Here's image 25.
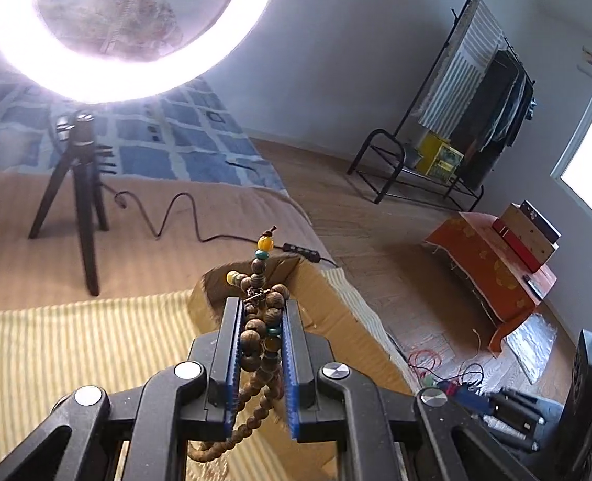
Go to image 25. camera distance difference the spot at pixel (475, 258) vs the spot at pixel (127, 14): 1.28 m
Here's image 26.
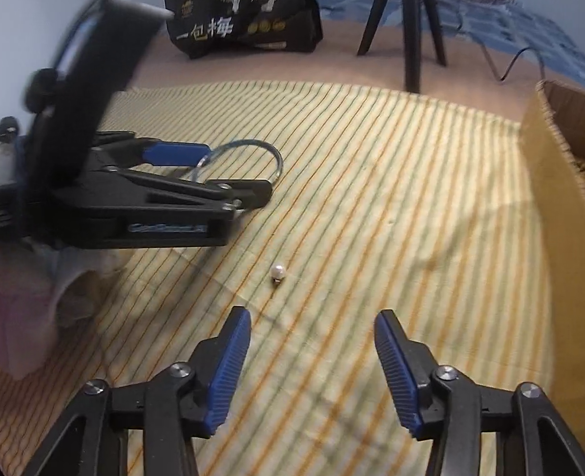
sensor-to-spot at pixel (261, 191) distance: 0.19 m
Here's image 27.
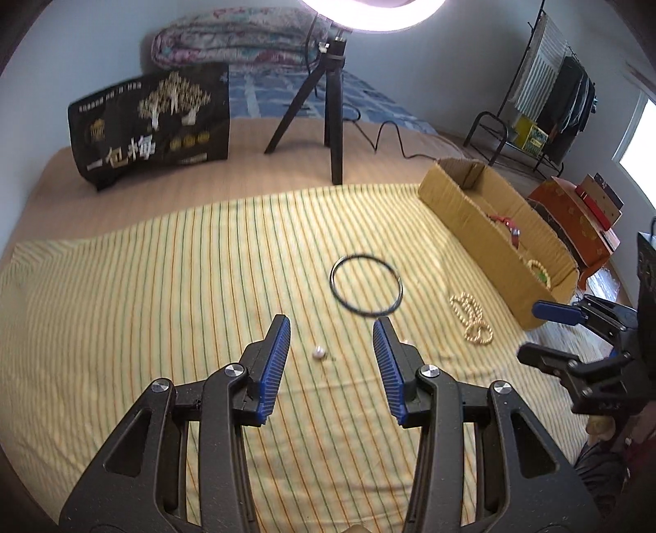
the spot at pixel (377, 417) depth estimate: 0.16 m
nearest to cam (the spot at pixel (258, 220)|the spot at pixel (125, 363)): the spot at pixel (125, 363)
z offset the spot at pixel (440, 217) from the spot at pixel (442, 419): 0.26 m
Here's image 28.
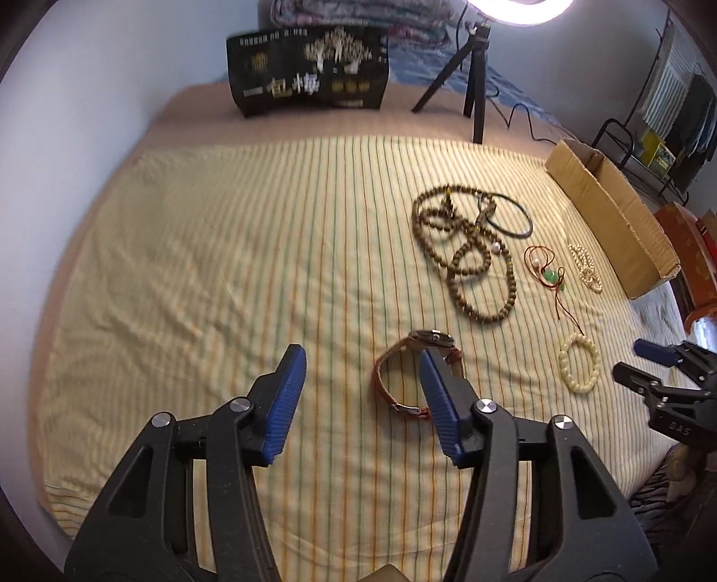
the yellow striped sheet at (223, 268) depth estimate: 0.20 m
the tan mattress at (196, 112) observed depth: 0.35 m
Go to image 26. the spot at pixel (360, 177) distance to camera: 0.20 m
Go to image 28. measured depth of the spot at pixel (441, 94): 0.47 m
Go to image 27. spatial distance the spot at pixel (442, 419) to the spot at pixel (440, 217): 0.31 m
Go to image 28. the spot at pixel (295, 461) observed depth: 0.14 m
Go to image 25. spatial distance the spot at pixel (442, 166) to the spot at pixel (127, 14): 2.28 m
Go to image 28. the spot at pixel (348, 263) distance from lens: 0.22 m
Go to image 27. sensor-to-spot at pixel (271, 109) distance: 0.52 m
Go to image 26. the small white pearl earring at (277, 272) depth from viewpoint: 0.16 m
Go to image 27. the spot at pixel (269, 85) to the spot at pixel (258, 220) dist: 0.70 m
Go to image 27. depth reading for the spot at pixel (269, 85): 0.68 m
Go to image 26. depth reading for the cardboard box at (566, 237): 0.11 m
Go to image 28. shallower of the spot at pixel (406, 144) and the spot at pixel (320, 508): the spot at pixel (320, 508)
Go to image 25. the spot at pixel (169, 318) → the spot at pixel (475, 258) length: 1.55 m
